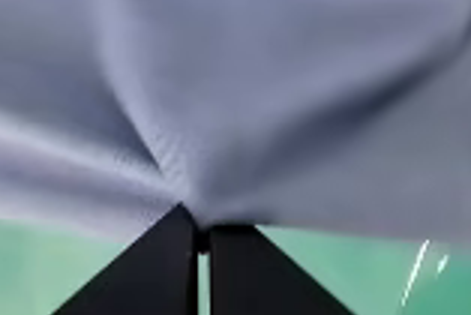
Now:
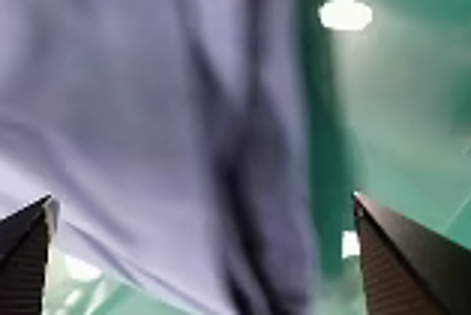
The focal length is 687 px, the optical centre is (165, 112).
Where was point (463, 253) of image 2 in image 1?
on the gripper
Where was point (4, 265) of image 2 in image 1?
on the gripper
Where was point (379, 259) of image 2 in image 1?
on the gripper
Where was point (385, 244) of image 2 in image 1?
on the gripper
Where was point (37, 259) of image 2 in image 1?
on the gripper
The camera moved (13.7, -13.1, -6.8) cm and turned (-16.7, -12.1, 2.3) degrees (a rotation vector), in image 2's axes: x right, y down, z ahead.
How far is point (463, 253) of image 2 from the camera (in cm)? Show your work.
Same point in image 1: it moves with the camera, so can't triangulate
Estimated depth ≈ 13.0 cm
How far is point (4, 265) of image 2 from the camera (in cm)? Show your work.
Same point in image 1: it moves with the camera, so can't triangulate
Estimated depth ≈ 13.4 cm
